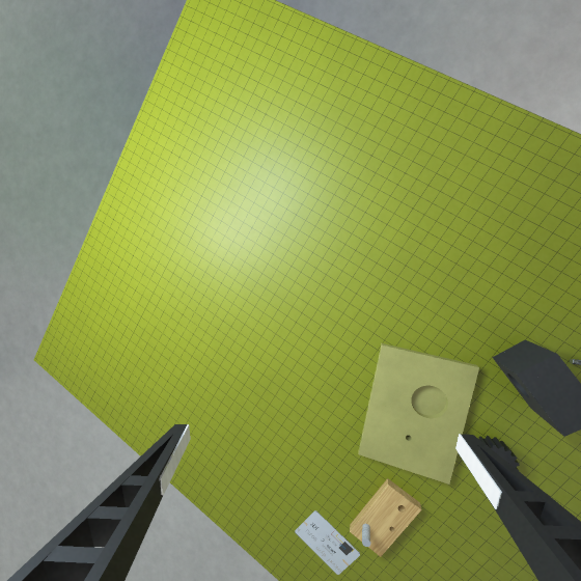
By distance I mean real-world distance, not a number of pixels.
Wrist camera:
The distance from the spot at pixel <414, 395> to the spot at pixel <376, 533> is 20 centimetres.
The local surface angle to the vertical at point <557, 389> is 90°.
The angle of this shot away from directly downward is 16°.
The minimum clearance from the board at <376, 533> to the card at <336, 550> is 2 centimetres.
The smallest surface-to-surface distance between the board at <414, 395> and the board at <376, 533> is 3 centimetres.
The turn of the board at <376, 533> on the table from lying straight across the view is 58°.
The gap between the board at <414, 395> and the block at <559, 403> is 2 centimetres.
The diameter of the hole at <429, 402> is 4 centimetres.
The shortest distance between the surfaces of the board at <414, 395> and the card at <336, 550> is 12 centimetres.
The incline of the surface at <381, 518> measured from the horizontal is 0°.
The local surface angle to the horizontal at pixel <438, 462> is 0°.
